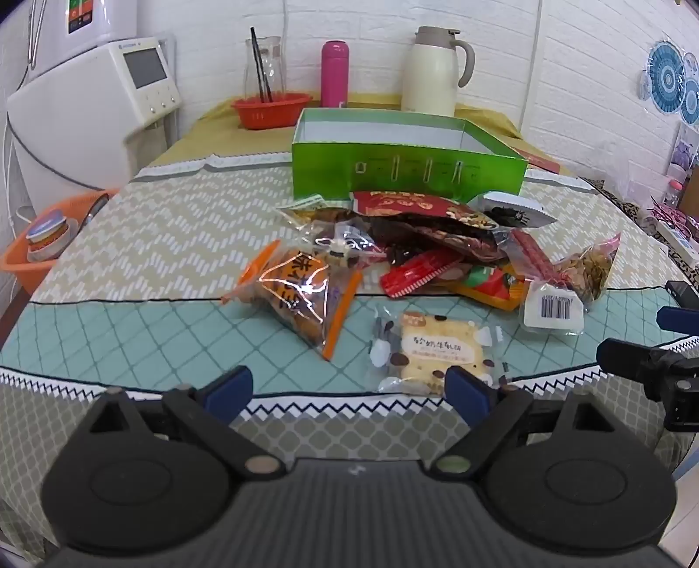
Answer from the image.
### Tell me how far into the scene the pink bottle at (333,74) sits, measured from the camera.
I'd say 61.8 cm.

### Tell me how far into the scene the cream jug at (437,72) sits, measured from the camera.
I'd say 60.2 cm.

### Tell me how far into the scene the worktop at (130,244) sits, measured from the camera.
I'd say 28.5 cm.

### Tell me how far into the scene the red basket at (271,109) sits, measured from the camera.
I'd say 57.6 cm.

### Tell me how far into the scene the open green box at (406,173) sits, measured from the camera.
I'd say 34.4 cm.

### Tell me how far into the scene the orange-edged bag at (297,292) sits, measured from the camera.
I'd say 20.1 cm.

